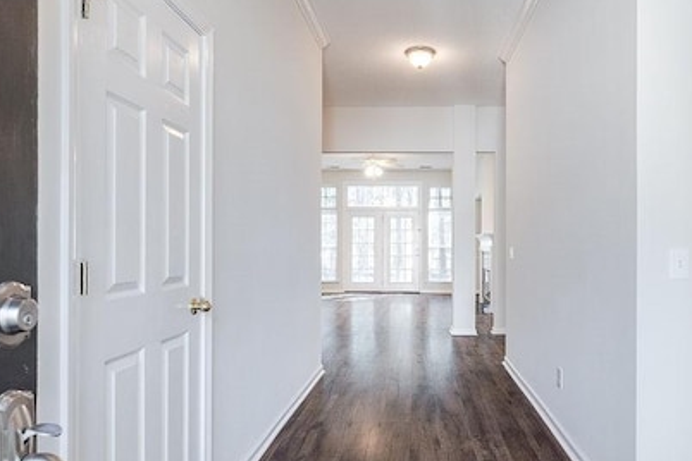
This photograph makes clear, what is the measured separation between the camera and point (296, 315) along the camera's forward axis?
3.46 metres

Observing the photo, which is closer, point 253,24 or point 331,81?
point 253,24

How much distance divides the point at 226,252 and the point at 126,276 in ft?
2.37

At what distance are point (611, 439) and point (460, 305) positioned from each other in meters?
4.04

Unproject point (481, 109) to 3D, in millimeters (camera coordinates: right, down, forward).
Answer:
(1674, -1480, 6059)

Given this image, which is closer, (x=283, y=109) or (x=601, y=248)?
(x=601, y=248)

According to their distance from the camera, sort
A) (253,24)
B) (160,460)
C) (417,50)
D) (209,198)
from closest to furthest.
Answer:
1. (160,460)
2. (209,198)
3. (253,24)
4. (417,50)

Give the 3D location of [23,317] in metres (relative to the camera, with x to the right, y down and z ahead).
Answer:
(-0.33, 0.09, 0.58)

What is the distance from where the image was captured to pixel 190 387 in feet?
6.53

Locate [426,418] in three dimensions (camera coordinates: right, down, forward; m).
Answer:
(0.53, 1.23, 3.18)

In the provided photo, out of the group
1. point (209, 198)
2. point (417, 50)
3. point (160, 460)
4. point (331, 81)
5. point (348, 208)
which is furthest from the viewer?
point (348, 208)

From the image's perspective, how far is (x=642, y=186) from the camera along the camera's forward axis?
5.95 feet

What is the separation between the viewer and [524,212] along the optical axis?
372 centimetres

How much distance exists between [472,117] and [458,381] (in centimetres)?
330

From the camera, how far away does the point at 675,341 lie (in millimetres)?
1786

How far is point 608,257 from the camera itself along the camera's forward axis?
2.07 metres

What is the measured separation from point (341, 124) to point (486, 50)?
2.29 meters

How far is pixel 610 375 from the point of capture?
2036 mm

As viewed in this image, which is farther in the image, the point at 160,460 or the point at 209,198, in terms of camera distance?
the point at 209,198

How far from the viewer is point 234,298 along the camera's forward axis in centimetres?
239

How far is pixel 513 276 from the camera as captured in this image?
4.21m

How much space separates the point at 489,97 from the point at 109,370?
5133 mm

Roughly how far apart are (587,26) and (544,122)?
0.80m
